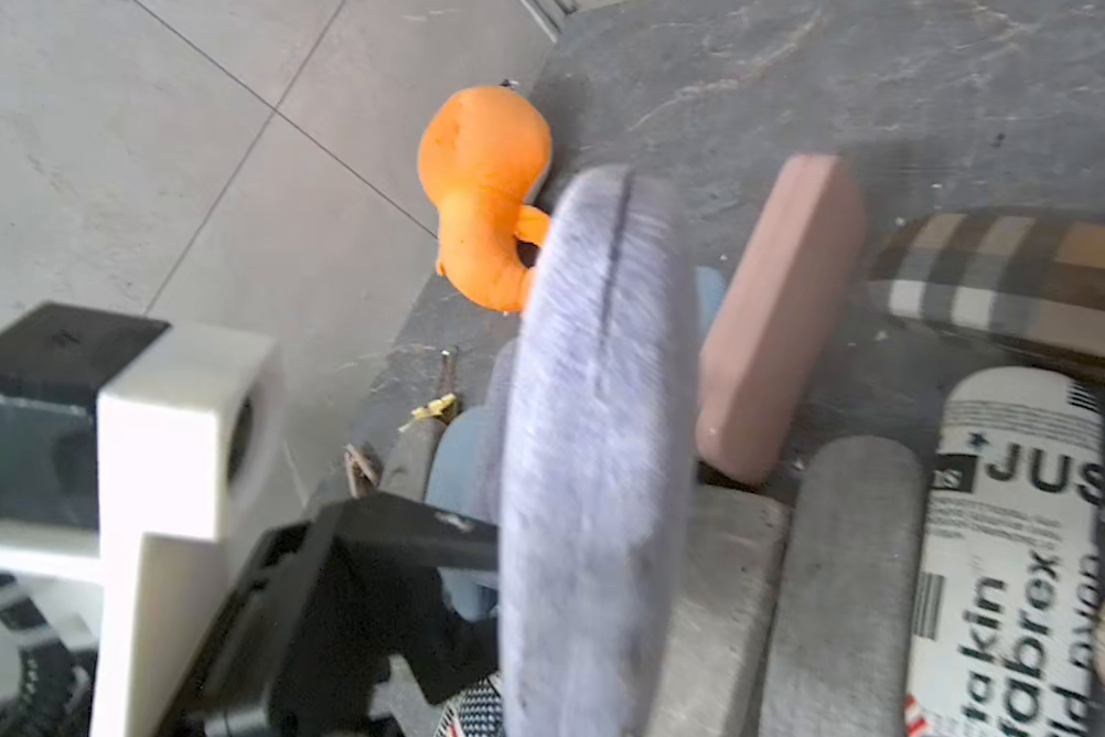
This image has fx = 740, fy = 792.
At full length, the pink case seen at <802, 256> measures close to 6.3 inches.
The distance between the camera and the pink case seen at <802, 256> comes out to 14.7 inches.
